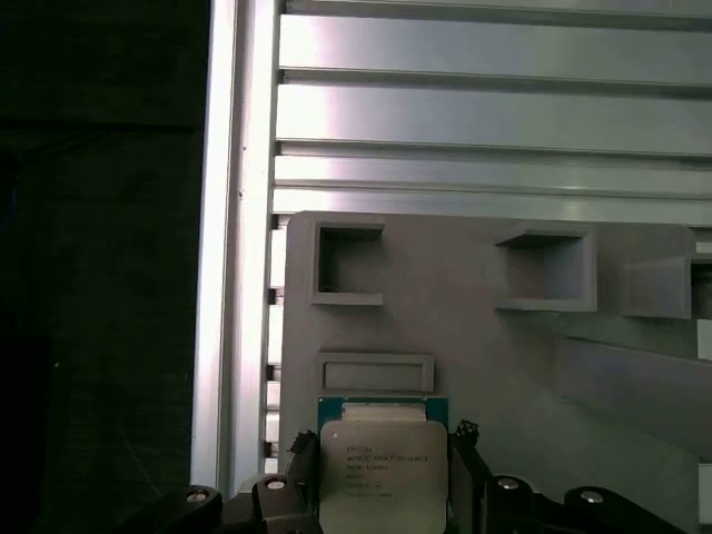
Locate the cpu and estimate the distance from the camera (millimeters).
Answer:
[384,474], 146 millimeters

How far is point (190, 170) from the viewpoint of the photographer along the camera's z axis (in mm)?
1084

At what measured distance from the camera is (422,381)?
0.215 m

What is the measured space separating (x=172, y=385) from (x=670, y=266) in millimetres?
1063

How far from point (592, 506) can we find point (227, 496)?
187 mm

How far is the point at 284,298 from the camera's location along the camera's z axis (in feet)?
0.755

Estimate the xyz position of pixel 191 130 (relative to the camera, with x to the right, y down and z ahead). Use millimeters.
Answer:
(-404, -354, 1090)

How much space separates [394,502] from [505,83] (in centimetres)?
21.8

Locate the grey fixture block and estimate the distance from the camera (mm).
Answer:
[501, 368], 228 mm

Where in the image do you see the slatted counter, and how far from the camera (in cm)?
(501,111), 24.1 cm

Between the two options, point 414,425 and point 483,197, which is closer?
point 414,425

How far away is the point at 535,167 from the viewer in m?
0.241

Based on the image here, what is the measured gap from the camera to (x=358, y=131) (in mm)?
239

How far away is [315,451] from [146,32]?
4.189 ft

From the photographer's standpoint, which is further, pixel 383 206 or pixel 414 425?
pixel 383 206

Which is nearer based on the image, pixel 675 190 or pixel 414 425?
pixel 414 425

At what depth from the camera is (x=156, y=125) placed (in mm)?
1088

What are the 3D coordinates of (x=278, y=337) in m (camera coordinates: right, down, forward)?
(-0.040, 0.034, 0.233)

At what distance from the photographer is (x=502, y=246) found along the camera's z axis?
0.230 meters

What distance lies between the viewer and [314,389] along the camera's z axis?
225mm
